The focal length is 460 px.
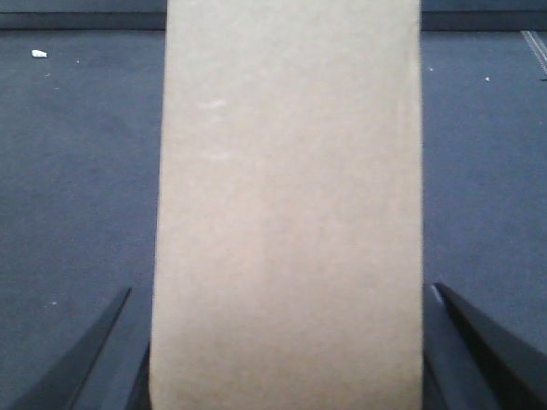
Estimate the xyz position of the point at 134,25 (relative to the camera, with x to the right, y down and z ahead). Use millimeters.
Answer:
(-344, -445, 1129)

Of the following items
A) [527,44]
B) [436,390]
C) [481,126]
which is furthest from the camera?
[527,44]

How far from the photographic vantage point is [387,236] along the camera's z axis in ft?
0.260

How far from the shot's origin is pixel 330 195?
0.258 feet

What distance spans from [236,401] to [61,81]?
100.0cm

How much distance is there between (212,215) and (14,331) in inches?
19.27

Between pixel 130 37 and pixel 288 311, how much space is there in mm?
1148

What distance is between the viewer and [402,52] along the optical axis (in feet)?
0.261

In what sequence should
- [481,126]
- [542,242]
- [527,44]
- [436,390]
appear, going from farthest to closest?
1. [527,44]
2. [481,126]
3. [542,242]
4. [436,390]

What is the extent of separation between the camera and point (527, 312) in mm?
450

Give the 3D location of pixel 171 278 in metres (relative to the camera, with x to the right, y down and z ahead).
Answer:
(-0.018, 0.013, 0.081)

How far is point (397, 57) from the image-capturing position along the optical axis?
79 millimetres

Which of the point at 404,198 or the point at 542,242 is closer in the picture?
the point at 404,198

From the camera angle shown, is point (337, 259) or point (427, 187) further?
point (427, 187)

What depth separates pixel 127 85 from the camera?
0.892 m

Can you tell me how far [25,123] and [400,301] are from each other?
0.875 metres

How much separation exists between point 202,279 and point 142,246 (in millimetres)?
502

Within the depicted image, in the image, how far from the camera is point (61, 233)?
582mm

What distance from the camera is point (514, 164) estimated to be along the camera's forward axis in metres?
0.617

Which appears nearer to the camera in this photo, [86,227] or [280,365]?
[280,365]

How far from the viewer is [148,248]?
554 millimetres

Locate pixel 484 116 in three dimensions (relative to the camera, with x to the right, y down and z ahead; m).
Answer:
(0.325, -0.137, 0.706)

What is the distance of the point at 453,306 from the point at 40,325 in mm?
489
